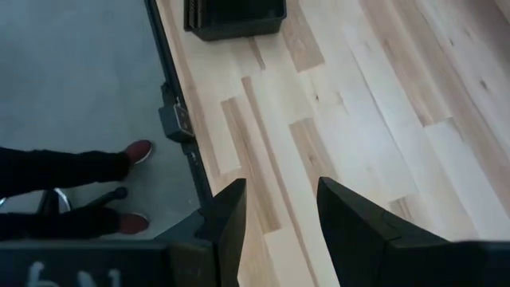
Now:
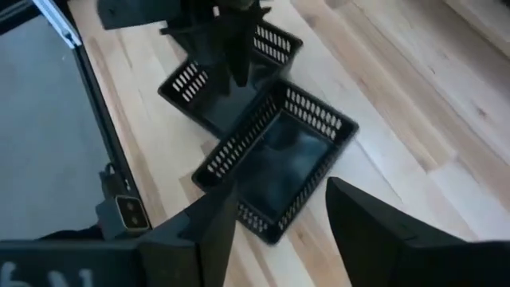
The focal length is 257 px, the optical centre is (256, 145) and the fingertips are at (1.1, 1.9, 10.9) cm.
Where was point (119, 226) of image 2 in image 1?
[175, 125]
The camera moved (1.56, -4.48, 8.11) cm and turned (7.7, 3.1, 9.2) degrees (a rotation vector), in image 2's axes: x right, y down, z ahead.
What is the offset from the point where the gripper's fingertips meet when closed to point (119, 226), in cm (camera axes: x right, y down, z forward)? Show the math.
Same point in image 1: (175, 125)
Lens distortion: small
With the camera's turn undone = (175, 125) rotated by (-7.7, -3.1, -9.2) degrees = (160, 174)
Disparity in y = 174 - 226 = -52 px
Pixels from centre = 174 - 145 = 29 px
Depth = (focal length × move down - pixels from centre × move ahead) / disparity = (257 × (-4.48) - 29 × 8.11) / (-52) = (-1151.36 - 235.19) / (-52) = -1386.55 / (-52) = 26.7 cm
Right of the camera ≈ -14.4 cm
Down from the camera ≈ 8.6 cm
From the fingertips = (right, down, depth) - fingertips = (-14.4, 8.6, 26.7) - (1.1, 1.9, 10.9) = (-15.5, 6.7, 15.8) cm
Is that point where the fingertips would close? no
